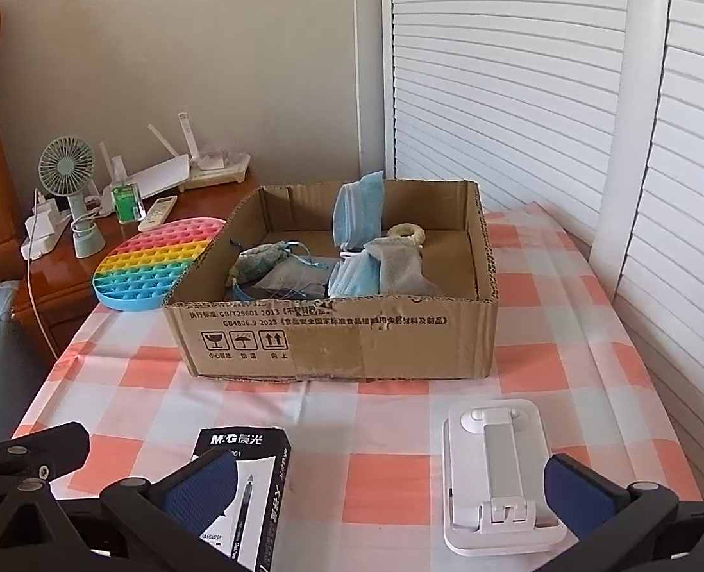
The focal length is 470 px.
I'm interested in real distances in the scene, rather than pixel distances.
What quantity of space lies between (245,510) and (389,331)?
0.520 ft

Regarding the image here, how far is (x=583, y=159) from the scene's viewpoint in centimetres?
52.4

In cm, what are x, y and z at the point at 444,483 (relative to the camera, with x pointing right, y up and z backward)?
(5.9, -12.7, -28.6)

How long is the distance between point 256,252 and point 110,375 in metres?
0.185

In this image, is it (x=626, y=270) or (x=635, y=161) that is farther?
(x=626, y=270)

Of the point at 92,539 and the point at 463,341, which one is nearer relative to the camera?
the point at 92,539

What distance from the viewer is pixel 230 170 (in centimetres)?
94.0

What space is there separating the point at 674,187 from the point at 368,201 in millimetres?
303

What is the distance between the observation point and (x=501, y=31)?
609 millimetres

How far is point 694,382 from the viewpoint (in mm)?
374

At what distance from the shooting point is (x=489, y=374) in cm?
36.5

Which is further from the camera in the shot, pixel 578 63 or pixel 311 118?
pixel 311 118

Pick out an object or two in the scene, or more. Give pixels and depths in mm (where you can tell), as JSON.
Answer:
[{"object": "cardboard box", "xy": [338, 334], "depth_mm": 347}, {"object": "small pale ring", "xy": [406, 233]}, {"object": "white folding stand", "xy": [495, 475], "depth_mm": 258}]

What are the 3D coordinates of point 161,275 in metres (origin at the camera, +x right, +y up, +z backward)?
(-0.224, 0.017, -0.530)

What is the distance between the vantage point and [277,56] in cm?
99.1

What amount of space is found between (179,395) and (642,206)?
470 millimetres

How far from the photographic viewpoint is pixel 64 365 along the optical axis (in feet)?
1.393

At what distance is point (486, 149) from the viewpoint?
737mm
